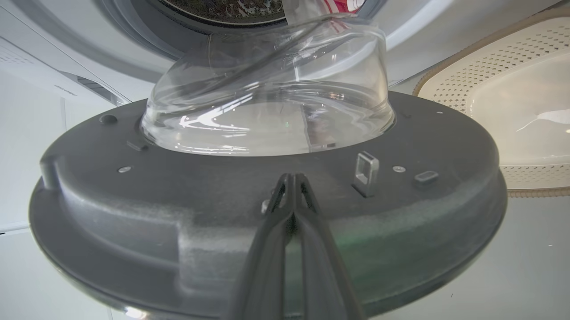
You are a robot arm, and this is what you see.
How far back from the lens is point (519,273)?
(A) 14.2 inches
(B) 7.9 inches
A
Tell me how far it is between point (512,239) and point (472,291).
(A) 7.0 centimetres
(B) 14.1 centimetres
B
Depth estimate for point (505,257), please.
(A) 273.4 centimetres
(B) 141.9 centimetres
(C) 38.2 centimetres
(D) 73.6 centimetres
C
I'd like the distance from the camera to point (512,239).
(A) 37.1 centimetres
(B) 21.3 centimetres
A
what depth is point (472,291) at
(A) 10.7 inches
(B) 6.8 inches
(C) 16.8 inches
C
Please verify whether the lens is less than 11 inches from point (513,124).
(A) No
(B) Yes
A
